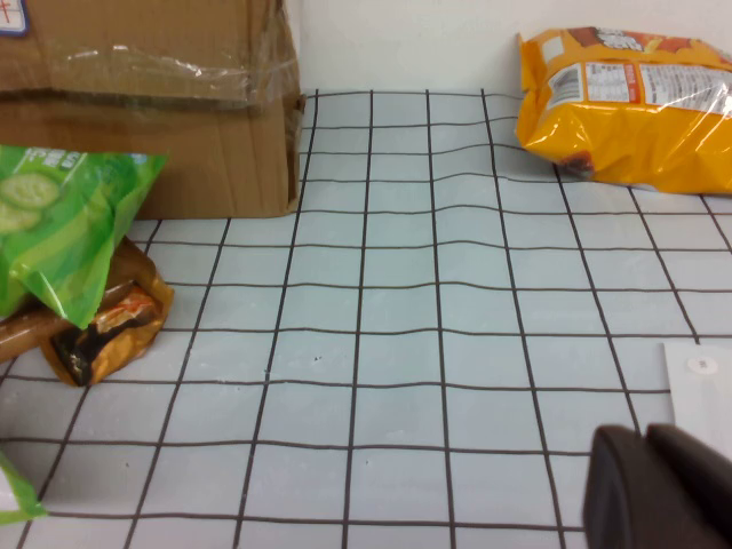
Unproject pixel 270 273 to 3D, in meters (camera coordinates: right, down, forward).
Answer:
(-0.060, -0.010, 0.448)

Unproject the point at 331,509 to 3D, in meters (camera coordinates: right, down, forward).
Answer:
(-0.015, 0.102, 0.323)

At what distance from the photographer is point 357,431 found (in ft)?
1.166

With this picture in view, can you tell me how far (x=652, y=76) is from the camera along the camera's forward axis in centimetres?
48.0

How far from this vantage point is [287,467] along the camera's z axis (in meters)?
0.340

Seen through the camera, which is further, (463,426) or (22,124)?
(22,124)

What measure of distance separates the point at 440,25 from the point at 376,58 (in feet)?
0.207

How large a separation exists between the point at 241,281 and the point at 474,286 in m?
0.148

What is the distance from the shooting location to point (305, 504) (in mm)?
324

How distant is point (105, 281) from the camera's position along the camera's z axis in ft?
1.150

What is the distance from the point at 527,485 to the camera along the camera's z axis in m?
0.333

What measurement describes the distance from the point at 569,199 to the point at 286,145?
0.211 m

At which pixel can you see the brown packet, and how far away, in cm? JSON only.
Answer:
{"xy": [98, 326], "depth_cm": 36.9}

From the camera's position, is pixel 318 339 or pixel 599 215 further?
pixel 599 215

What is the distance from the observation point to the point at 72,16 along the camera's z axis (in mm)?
376

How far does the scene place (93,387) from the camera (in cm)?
37.7

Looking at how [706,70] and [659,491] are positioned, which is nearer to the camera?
[659,491]

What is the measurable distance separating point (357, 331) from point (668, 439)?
0.306m
